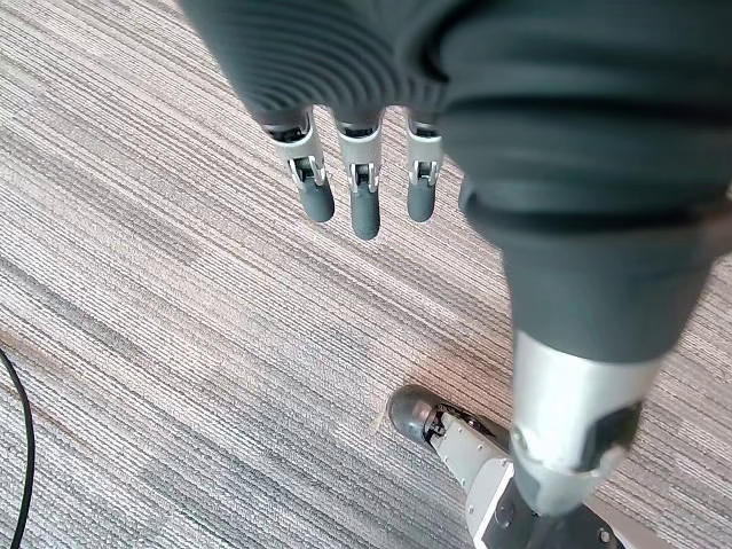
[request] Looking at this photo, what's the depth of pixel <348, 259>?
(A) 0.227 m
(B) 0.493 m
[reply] B
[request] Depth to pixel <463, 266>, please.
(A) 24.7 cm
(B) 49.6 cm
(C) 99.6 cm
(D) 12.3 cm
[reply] B
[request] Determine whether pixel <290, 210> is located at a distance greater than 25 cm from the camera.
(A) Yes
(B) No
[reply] A
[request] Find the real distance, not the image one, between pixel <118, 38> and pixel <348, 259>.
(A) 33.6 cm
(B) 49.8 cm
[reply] B
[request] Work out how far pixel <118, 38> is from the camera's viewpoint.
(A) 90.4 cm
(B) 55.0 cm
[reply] B
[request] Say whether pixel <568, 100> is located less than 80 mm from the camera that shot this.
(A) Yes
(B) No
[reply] A
